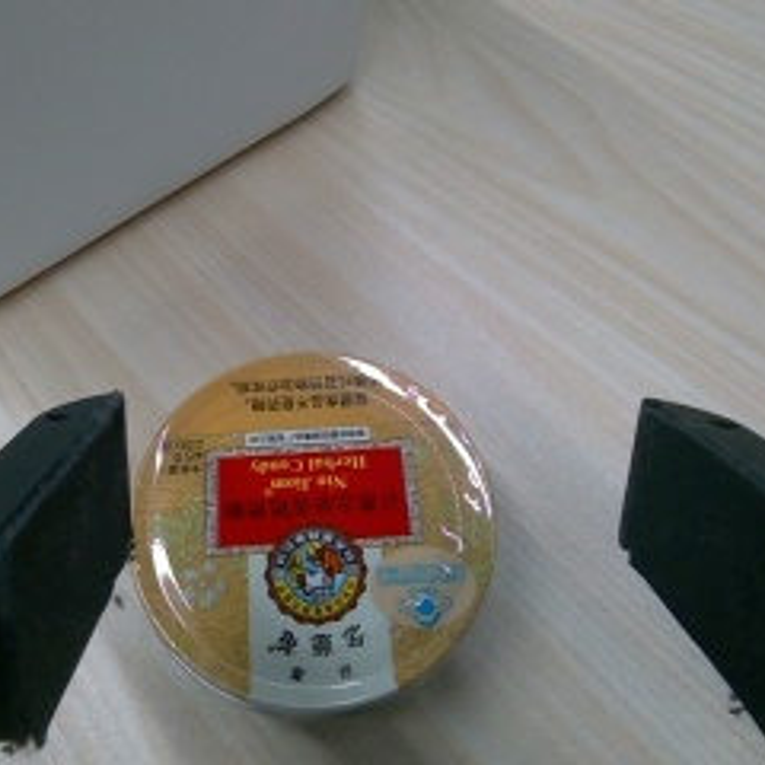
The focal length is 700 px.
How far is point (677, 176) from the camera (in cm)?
19.9
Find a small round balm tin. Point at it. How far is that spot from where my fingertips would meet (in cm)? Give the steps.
Where the fingertips would meet: at (362, 422), depth ~ 11.2 cm
Small round balm tin: at (317, 533), depth ~ 13.2 cm
Forward = object depth - fingertip depth = 13.2 - 11.2 = 2.0 cm
Right of the fingertips ~ -0.7 cm
Down from the fingertips ~ 2.2 cm
Straight-line distance = sqrt(forward**2 + right**2 + down**2) = sqrt(2.0**2 + (-0.7)**2 + 2.2**2) = 3.1 cm
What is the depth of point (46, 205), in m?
0.168
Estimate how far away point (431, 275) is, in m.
0.186
